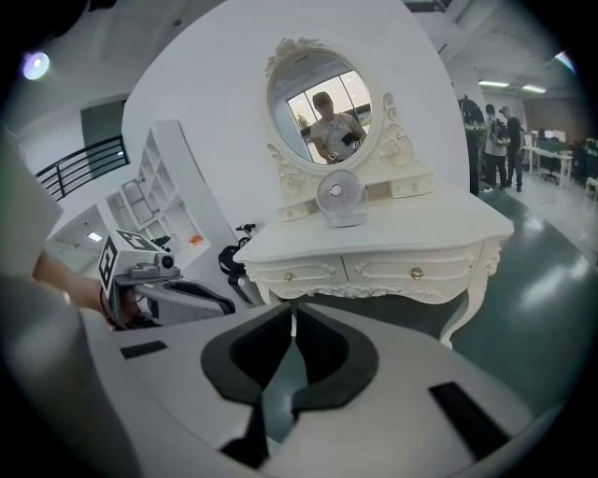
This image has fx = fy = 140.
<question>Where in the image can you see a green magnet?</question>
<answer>I'd need a view that shows the green magnet, and this one doesn't.</answer>
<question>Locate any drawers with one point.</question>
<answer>[354, 273]</answer>
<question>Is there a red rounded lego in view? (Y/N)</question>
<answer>N.</answer>
